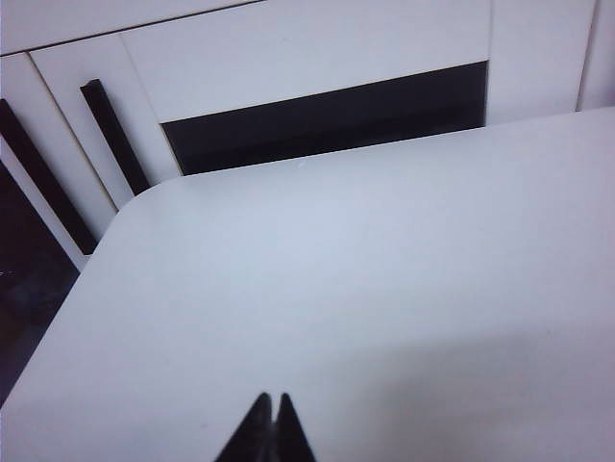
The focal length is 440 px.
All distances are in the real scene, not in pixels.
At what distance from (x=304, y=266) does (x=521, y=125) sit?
20.2 cm

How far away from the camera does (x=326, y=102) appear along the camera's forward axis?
33.4 cm

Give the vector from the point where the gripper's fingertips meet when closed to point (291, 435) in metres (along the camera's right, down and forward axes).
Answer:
(0.005, 0.001, -0.014)

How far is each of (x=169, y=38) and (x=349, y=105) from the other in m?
0.136

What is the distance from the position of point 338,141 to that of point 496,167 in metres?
0.123

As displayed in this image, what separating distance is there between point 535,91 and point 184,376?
310 millimetres

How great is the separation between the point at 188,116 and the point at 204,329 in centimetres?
18.8

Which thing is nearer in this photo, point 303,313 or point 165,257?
point 303,313

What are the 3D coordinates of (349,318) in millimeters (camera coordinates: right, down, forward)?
(17, 42, 210)

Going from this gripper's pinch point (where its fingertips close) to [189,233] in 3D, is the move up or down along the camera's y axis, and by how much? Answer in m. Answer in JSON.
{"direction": "up", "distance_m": 0.035}

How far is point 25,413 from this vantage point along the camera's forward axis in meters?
0.198

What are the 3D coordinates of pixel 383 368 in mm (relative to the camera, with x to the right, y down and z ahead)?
(30, 59, 187)

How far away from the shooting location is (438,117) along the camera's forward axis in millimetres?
342

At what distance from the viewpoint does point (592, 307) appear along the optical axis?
0.194 meters

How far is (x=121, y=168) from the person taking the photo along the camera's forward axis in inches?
13.94

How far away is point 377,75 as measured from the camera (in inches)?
12.60

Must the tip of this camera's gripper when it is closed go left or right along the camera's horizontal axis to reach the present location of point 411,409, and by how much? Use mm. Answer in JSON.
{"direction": "right", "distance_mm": 47}

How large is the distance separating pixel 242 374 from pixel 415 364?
7.6 centimetres

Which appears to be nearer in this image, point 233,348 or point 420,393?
point 420,393

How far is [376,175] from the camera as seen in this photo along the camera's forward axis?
0.305 metres

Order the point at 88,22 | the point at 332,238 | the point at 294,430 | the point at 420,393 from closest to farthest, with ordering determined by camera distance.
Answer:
the point at 294,430
the point at 420,393
the point at 332,238
the point at 88,22

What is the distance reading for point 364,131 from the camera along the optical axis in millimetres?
349

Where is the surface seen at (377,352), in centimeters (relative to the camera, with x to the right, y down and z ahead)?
(2.8, 5.4, 19.3)

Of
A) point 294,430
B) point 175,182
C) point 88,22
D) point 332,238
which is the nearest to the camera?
point 294,430

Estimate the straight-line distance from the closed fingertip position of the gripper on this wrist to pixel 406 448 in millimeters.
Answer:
88

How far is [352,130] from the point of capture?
1.142 ft

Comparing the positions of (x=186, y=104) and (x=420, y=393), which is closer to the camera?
(x=420, y=393)
